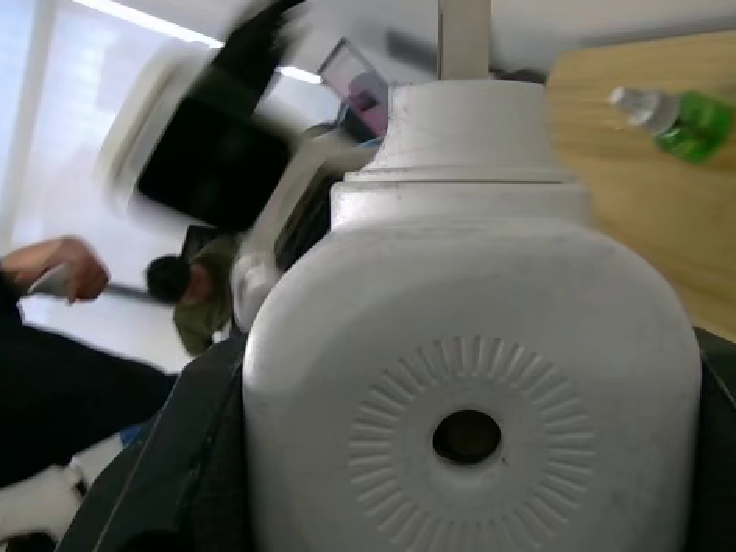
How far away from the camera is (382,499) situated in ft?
0.244

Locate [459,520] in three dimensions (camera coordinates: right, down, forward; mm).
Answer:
(11, 30, 74)

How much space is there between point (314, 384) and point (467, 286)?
2.1cm

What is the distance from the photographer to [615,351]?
70 millimetres

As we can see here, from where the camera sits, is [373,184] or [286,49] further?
[286,49]

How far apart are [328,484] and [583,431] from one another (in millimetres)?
31

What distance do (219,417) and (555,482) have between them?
1.62 inches

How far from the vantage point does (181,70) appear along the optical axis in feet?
0.603

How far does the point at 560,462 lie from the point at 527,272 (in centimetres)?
2.4

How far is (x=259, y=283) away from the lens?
0.634 ft

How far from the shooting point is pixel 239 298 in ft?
0.656

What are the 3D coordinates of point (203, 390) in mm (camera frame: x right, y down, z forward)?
(-20, 14, 77)

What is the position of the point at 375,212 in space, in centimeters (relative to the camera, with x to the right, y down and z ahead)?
(0.1, -0.8, 7.8)

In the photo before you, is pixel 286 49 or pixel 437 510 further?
pixel 286 49

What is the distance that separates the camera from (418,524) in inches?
2.93

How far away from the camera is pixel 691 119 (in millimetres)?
384

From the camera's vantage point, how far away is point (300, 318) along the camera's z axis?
0.073 m

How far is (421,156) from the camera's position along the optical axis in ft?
0.253

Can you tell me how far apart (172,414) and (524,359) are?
0.042 meters
